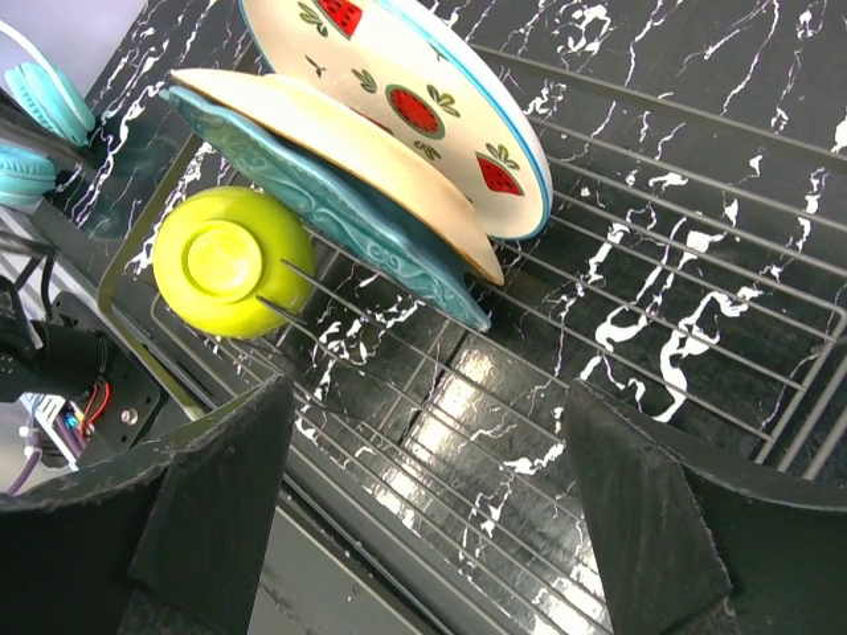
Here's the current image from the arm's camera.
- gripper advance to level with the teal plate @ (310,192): 214 millimetres
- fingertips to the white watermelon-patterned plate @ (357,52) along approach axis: 204 millimetres
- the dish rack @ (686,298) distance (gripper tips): 232 millimetres
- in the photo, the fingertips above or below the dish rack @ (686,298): below
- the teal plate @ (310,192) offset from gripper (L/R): left 78 millimetres
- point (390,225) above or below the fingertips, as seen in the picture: above
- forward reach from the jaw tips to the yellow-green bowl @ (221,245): 164 millimetres
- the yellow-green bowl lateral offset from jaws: left 127 millimetres
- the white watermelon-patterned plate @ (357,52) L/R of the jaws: left
